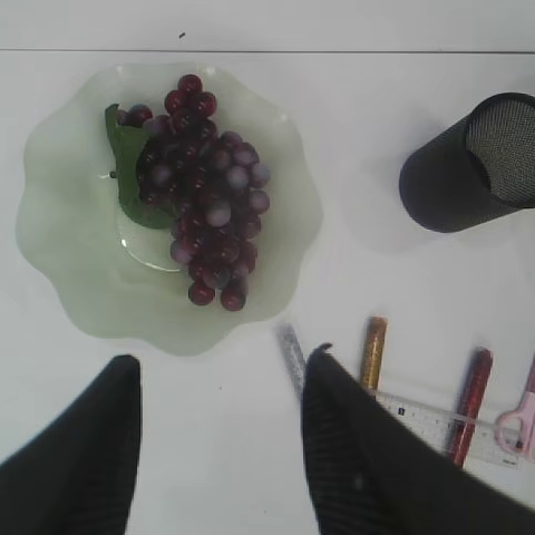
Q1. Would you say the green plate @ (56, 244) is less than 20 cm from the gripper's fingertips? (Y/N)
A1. N.

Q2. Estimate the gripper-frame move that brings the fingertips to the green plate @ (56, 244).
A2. Left by 11.8 cm, then down by 6.7 cm, then forward by 27.0 cm.

